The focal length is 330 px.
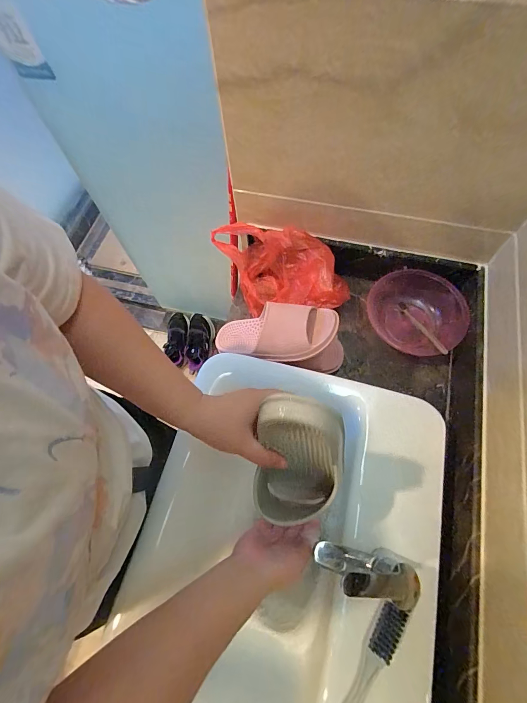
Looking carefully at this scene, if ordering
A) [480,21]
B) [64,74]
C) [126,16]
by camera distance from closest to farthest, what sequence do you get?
1. [480,21]
2. [126,16]
3. [64,74]

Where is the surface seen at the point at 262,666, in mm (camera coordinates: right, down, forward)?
(-2, 480, 499)

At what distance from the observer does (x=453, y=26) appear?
0.377m

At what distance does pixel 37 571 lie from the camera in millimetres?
183

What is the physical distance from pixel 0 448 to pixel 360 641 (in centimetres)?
49.8

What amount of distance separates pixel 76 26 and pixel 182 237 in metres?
0.747

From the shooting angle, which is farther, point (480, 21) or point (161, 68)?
point (161, 68)

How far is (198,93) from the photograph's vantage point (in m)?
0.595

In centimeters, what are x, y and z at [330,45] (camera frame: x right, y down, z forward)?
(8.4, -38.5, 41.2)

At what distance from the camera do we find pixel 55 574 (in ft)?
0.629

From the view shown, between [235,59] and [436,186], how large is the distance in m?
0.377

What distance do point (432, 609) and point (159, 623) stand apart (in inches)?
14.23

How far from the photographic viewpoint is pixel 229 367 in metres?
0.627

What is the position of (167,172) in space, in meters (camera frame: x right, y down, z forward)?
(-0.254, -0.472, 0.863)

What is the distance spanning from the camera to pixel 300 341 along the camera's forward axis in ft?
1.921

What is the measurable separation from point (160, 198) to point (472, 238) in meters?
0.880

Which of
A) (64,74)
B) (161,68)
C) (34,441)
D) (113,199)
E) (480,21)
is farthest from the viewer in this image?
(113,199)

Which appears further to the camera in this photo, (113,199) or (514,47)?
(113,199)

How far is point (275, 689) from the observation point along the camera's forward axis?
478 mm

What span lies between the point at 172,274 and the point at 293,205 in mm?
917

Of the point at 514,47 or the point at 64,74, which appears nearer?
the point at 514,47

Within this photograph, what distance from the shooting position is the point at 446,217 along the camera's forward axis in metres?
0.603

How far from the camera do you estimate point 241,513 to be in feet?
1.869
